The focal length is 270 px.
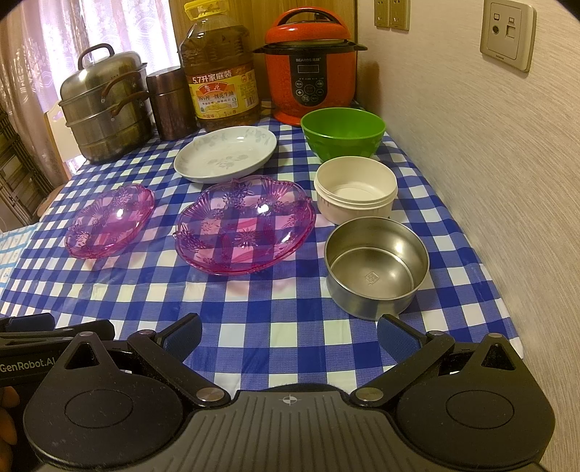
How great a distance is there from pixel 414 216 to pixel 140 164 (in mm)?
609

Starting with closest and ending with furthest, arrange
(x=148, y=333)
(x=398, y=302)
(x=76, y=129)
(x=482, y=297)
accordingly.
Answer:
(x=148, y=333)
(x=398, y=302)
(x=482, y=297)
(x=76, y=129)

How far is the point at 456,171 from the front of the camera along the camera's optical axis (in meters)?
0.343

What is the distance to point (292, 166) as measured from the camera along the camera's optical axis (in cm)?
48.0

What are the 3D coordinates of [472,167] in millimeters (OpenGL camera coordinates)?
(257, 117, -303)

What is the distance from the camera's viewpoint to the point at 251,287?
311 mm

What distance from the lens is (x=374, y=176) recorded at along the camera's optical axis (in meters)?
0.396

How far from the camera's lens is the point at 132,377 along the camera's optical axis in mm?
57

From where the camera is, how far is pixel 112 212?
44.7cm

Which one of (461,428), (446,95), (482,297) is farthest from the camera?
(446,95)

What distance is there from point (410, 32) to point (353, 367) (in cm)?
55.4

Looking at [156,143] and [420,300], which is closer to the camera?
[420,300]

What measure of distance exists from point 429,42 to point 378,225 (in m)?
0.339

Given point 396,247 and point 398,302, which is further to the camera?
point 396,247

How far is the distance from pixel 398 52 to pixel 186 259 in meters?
0.557

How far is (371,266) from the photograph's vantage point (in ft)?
1.042

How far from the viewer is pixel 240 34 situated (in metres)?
0.457

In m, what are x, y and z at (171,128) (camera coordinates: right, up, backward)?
(-0.314, 0.328, -0.624)

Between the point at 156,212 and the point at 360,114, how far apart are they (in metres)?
0.422

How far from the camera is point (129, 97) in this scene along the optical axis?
0.486 m

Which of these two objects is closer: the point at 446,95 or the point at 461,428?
the point at 461,428

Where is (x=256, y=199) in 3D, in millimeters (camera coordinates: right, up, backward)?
(-51, 79, -415)

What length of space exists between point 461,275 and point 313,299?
19.3cm
